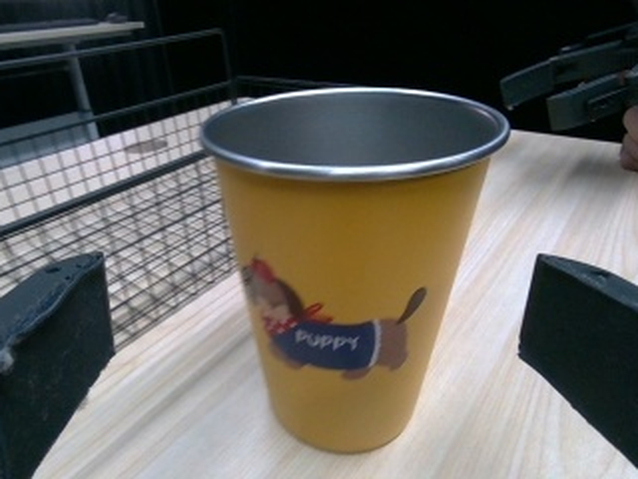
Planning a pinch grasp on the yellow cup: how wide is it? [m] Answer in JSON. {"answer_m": 0.07}
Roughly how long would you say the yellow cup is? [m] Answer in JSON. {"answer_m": 0.12}
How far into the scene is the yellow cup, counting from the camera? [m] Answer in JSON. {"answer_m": 0.11}
